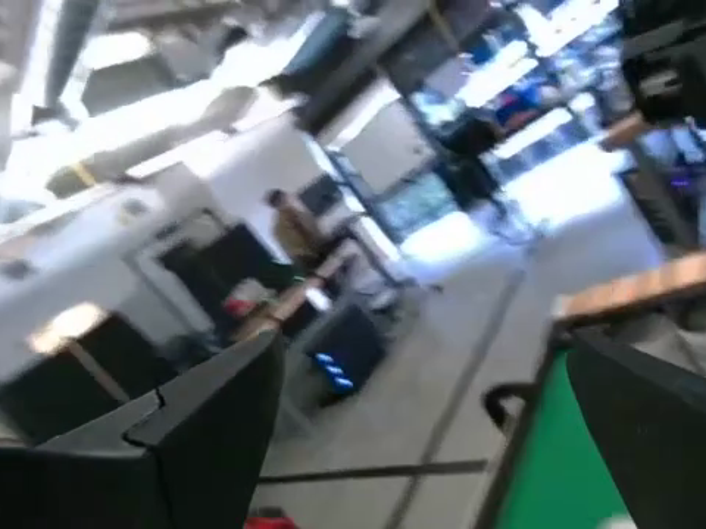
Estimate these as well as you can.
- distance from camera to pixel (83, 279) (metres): 3.85
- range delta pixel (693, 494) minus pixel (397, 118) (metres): -4.64
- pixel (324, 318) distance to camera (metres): 4.10
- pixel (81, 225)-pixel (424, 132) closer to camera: pixel (81, 225)
